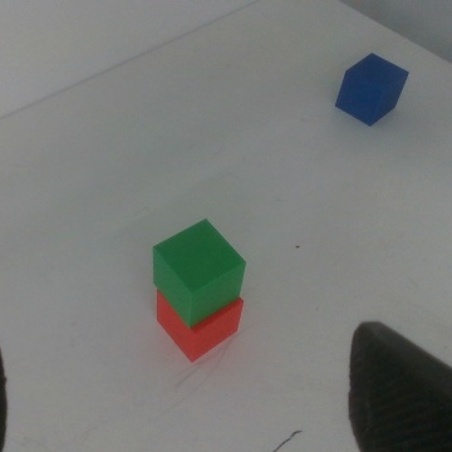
In reality, the blue cube at (373, 80) is 66 millimeters wide.
The span of the small matte green cube at (197, 264) from edge to edge is 63 millimeters.
Of the two, the small matte bright-red cube at (197, 338) and the blue cube at (373, 80), the one nearest the camera is the small matte bright-red cube.
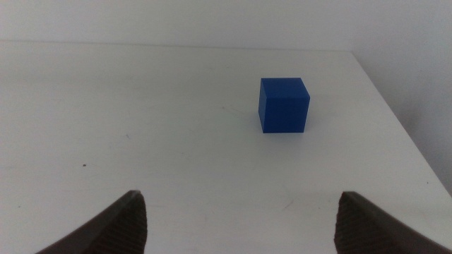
In reality, the small matte dark-blue cube at (284, 97) is 59 millimeters wide.
